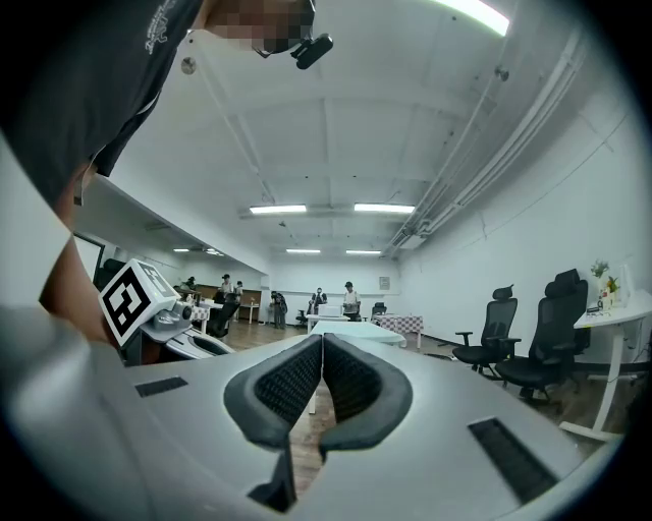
The spot at column 283, row 191 appears at a camera distance of 11.6 feet.
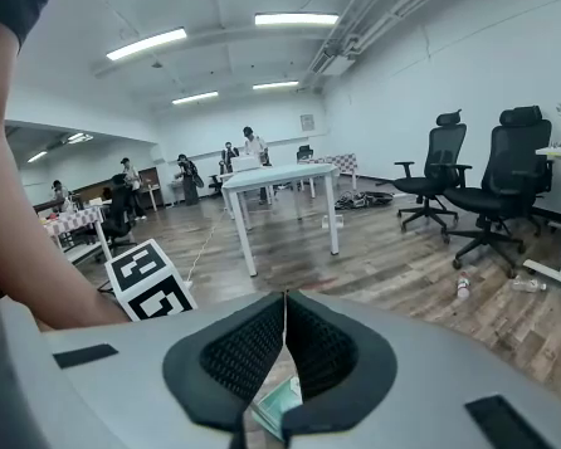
The spot at column 242, row 123 appears at a camera distance of 16.8 feet.
